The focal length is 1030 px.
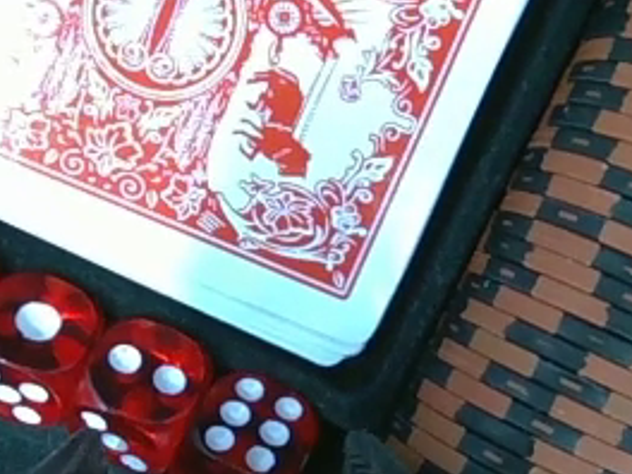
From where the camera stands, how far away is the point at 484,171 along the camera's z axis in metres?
0.152

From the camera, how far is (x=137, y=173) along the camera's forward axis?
0.473 ft

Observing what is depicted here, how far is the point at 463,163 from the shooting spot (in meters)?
0.152

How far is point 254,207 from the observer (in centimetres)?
14.6

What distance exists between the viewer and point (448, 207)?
153 millimetres

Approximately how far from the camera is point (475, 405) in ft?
0.459

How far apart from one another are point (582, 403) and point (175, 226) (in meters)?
0.060

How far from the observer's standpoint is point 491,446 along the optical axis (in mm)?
138

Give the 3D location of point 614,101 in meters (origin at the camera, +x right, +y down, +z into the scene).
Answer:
(0.039, -0.017, 0.138)

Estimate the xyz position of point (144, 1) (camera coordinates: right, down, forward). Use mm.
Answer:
(-23, -32, 141)

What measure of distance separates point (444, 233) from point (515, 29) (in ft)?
0.100

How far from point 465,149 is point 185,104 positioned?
41 millimetres

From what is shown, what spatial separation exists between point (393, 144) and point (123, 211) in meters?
0.039

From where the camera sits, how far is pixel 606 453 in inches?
5.35

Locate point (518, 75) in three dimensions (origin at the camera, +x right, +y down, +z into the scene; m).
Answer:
(0.029, -0.023, 0.151)

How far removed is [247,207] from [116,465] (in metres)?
0.047

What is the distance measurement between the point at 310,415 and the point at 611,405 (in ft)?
0.144

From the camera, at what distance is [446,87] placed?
14.5cm
